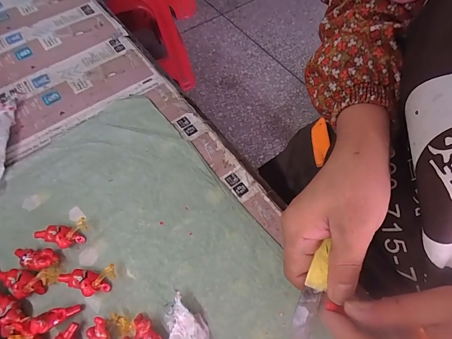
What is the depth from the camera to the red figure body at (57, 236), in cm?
26.4
